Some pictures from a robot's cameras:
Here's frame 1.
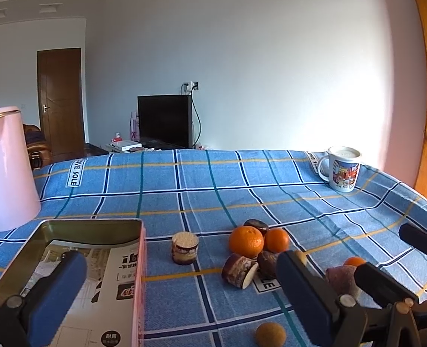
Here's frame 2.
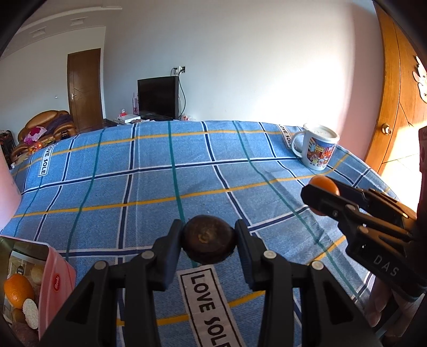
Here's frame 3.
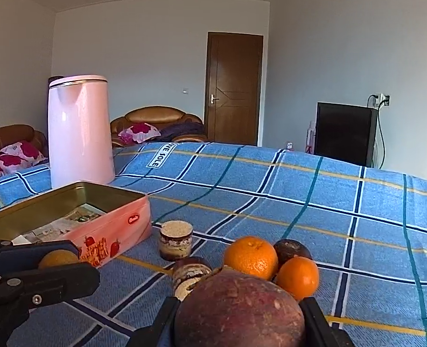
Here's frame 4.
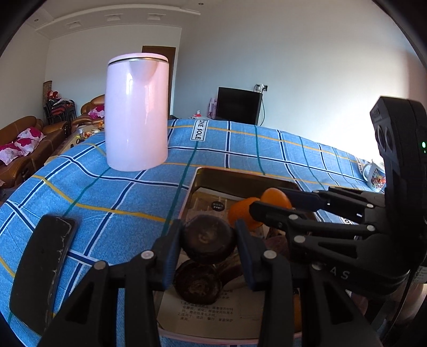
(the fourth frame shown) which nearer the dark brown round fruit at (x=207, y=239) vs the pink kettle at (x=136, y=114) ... dark brown round fruit
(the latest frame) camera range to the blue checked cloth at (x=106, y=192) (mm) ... 217
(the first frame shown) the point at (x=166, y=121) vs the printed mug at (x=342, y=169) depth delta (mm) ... 1398
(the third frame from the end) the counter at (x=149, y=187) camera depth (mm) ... 244
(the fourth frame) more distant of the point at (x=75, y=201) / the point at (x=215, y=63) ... point at (x=215, y=63)
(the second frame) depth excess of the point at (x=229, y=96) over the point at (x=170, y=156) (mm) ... 904
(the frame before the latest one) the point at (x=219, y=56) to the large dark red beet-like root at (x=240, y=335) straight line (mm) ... 4663
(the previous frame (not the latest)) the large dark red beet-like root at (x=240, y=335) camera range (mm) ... 77
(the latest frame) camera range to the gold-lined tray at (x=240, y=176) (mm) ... 225
